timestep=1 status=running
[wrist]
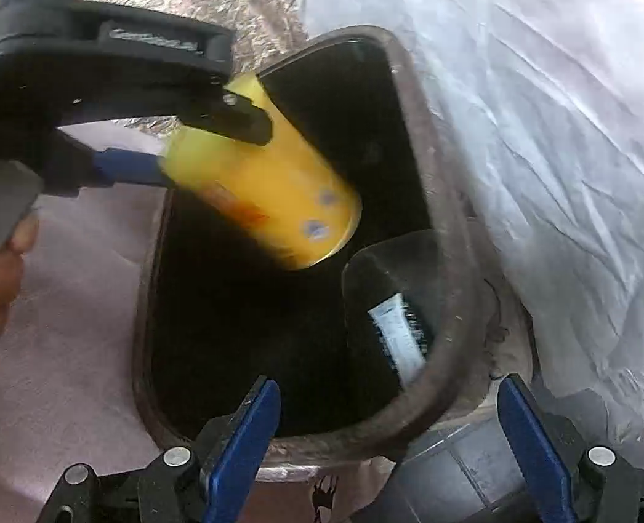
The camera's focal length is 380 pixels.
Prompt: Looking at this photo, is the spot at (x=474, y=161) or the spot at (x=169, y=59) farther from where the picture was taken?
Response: the spot at (x=474, y=161)

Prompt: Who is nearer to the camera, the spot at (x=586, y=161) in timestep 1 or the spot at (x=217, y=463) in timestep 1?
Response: the spot at (x=217, y=463) in timestep 1

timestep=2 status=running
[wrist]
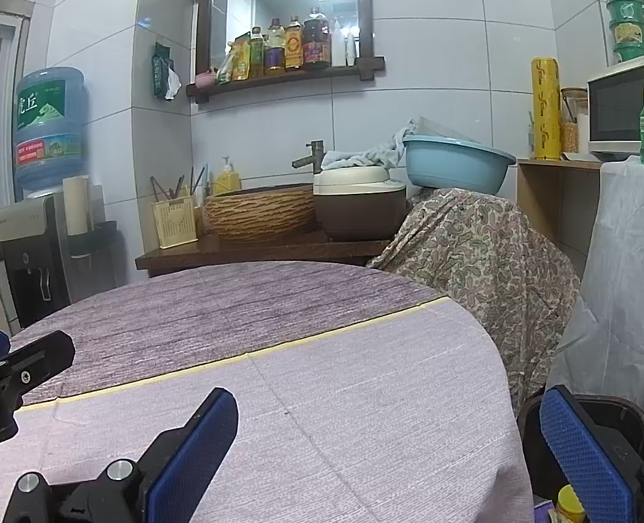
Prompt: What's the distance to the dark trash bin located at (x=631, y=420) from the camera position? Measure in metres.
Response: 0.392 m

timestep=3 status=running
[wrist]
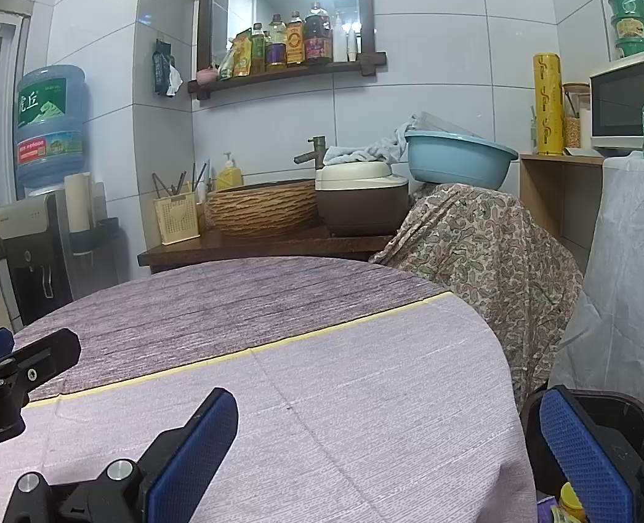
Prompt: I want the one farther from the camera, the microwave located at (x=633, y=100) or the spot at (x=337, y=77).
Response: the spot at (x=337, y=77)

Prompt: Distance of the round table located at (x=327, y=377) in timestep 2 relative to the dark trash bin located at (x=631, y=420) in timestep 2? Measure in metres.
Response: 0.470 m

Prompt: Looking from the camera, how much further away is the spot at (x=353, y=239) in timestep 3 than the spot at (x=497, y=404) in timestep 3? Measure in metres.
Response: 0.691 m

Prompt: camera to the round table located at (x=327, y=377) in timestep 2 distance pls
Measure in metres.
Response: 0.366 m

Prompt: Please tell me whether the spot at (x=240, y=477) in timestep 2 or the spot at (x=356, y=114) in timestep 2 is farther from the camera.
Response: the spot at (x=356, y=114) in timestep 2

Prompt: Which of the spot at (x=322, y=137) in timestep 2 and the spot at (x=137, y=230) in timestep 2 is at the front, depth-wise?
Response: the spot at (x=137, y=230) in timestep 2

